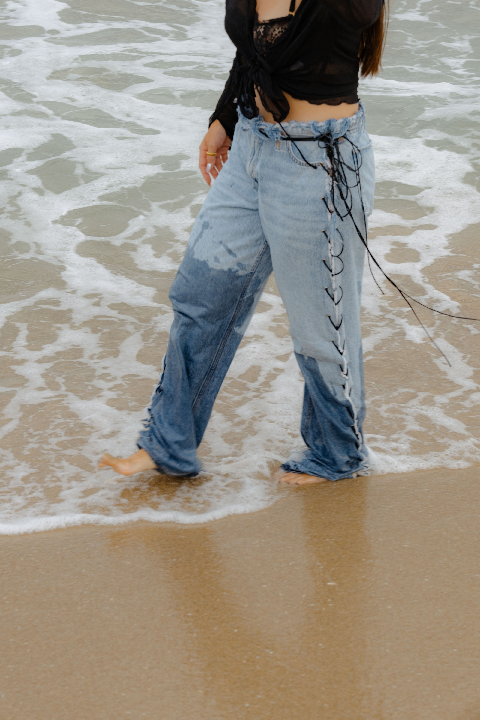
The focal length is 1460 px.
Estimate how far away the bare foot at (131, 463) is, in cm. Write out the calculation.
Endpoints: (100, 466), (152, 459)
Physical size ≈ 14.3 cm
Size in pixels = √((152 − 100)² + (466 − 459)²) = 52 px
Depth = focal length × physical size ÷ size in pixels = 1460 × 14.3 ÷ 52 = 401.5 cm
